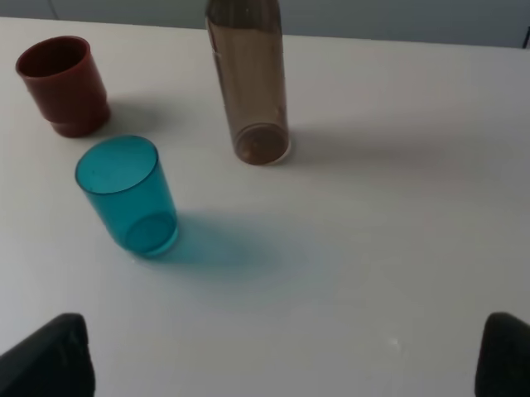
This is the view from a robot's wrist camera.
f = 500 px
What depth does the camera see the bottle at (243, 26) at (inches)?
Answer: 16 inches.
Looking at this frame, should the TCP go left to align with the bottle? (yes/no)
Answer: Yes.
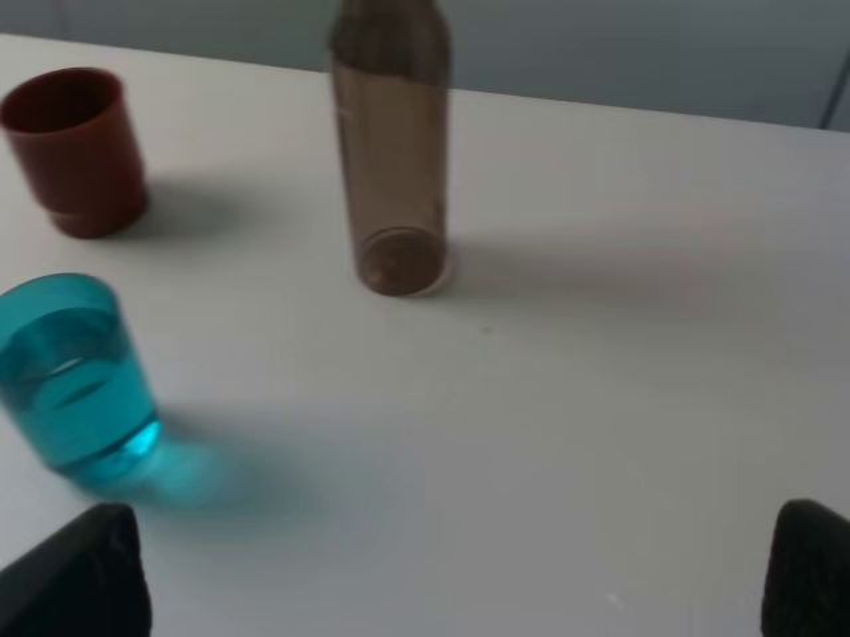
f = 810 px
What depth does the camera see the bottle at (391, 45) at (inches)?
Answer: 16 inches.
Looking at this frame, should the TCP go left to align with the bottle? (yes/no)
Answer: Yes.
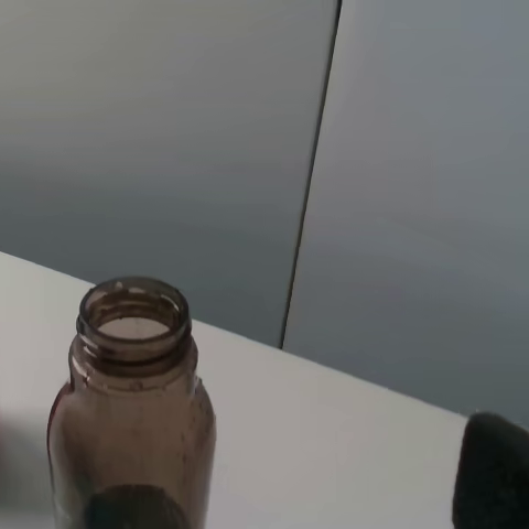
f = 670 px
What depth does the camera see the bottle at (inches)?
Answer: 9 inches.
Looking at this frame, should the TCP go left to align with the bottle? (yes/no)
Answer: Yes.
